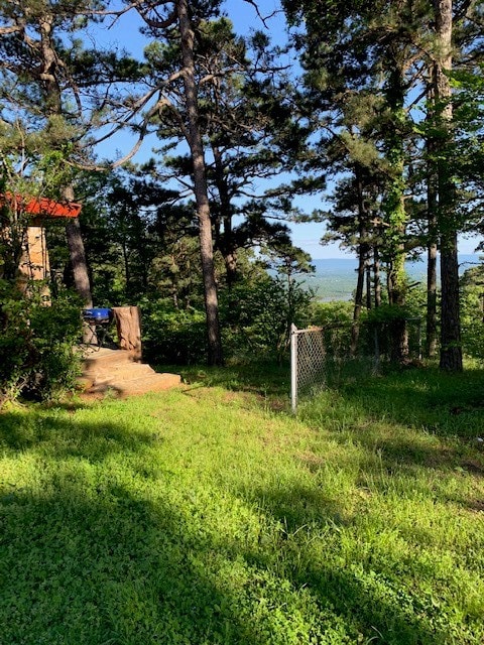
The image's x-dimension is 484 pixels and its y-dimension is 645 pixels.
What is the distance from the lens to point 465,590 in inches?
85.9

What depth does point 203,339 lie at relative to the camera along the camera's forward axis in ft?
37.2

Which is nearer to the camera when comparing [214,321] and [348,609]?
[348,609]

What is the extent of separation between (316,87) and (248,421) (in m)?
8.86

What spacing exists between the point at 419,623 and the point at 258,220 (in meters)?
13.5

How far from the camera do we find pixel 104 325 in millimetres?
9594

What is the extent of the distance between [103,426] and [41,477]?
140cm

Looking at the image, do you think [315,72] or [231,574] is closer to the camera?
[231,574]

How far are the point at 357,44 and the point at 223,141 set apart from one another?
565 centimetres

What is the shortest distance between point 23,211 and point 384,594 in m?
5.82

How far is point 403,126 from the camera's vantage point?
9656mm

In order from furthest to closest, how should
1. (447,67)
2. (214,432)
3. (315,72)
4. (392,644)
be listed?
(315,72) > (447,67) > (214,432) > (392,644)

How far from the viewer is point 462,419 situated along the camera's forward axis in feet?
16.7

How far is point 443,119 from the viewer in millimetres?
5098

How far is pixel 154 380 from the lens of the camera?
7.31m

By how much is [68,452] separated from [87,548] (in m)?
1.70

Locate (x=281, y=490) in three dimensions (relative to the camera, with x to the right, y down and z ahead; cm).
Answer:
(33, 139, 334)

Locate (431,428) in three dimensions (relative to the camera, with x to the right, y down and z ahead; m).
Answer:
(2.29, 1.29, 4.88)

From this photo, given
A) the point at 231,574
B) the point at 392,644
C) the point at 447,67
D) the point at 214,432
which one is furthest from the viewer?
the point at 447,67

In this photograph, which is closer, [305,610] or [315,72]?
[305,610]

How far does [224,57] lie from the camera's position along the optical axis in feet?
35.2

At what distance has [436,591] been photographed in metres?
2.20

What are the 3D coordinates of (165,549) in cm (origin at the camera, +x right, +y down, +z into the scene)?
(-49, 146, 259)
